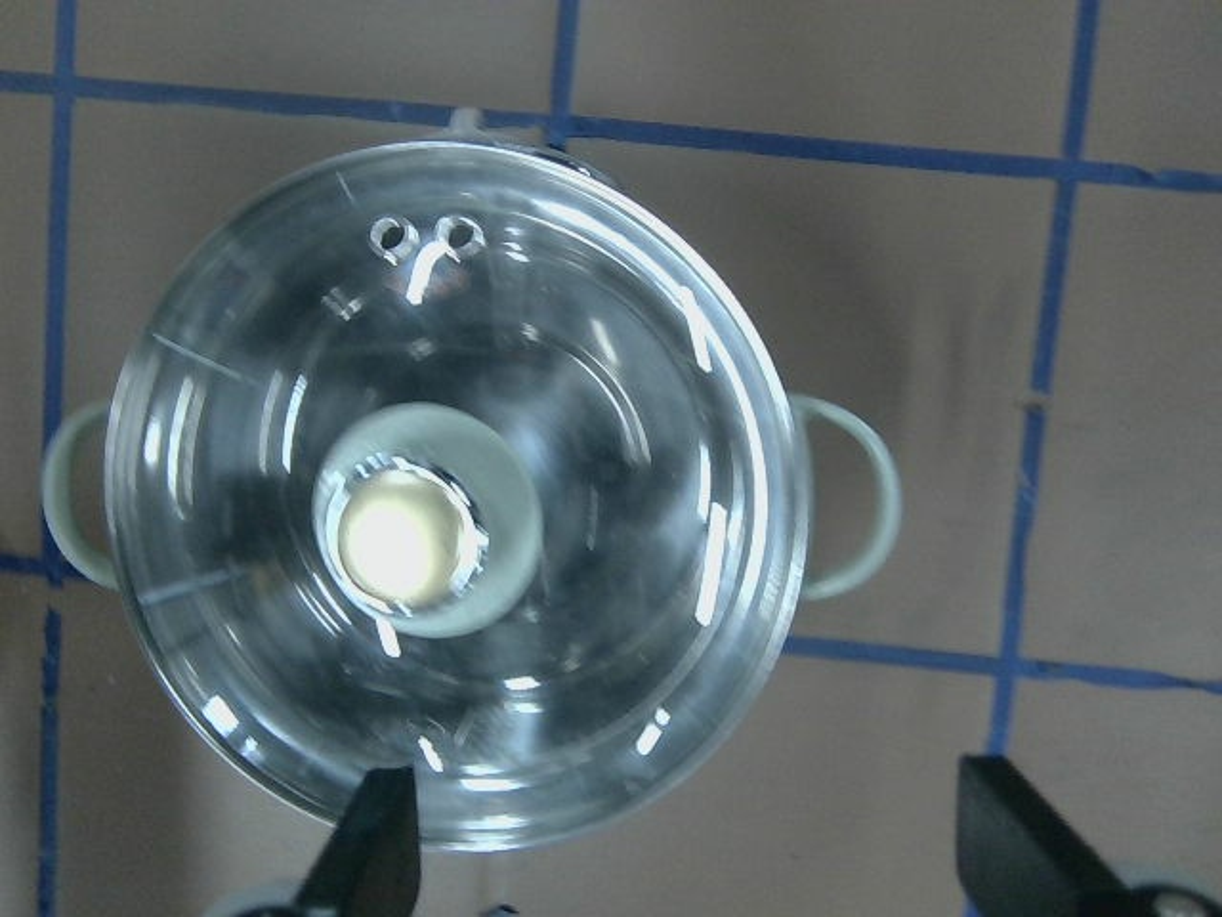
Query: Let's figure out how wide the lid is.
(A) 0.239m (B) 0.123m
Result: A
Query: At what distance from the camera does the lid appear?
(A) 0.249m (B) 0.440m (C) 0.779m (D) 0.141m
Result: A
